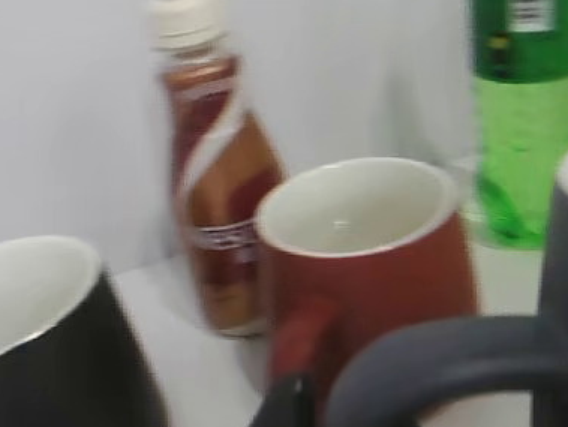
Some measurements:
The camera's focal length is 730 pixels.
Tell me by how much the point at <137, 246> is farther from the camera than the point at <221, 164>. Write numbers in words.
five inches
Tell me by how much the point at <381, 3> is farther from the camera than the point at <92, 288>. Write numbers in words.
seven inches
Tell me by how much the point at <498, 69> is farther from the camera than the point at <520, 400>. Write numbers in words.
two inches
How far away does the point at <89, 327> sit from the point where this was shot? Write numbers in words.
ten inches
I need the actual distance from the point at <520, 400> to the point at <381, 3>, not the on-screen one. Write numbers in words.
ten inches
